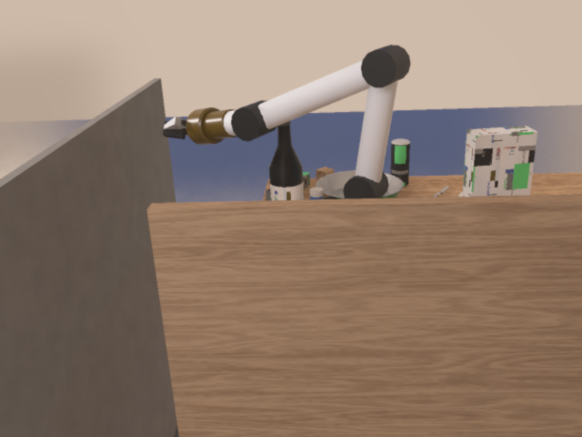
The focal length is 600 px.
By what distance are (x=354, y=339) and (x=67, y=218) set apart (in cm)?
66.5

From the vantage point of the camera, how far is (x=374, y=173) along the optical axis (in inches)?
45.14

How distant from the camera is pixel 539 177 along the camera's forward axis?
1783 mm

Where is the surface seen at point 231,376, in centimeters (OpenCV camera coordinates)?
(-7.2, 19.0, 72.7)

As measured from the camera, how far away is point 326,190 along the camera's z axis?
5.637 feet

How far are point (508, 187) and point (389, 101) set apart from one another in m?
0.567

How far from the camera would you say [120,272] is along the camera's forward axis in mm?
1403

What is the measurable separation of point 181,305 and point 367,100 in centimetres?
58.0

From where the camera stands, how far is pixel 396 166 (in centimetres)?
173.0

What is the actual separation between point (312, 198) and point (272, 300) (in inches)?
27.16

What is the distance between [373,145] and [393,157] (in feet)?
2.050

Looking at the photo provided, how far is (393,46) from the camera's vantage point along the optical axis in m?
1.072

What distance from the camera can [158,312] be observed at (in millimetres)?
1710

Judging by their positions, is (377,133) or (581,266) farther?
(377,133)

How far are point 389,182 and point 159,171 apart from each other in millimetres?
664

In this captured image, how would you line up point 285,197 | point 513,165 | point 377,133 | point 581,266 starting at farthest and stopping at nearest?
point 513,165 → point 285,197 → point 377,133 → point 581,266

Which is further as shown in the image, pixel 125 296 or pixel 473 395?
pixel 125 296

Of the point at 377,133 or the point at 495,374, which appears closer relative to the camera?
the point at 495,374

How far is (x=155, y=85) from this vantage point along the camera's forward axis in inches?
67.60

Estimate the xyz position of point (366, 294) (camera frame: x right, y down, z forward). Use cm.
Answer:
(8.5, 8.5, 67.5)

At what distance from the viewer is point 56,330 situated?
107.1 centimetres

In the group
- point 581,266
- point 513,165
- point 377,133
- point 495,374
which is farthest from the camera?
point 513,165

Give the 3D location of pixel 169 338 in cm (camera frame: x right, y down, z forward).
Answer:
(-14.3, 14.1, 71.0)
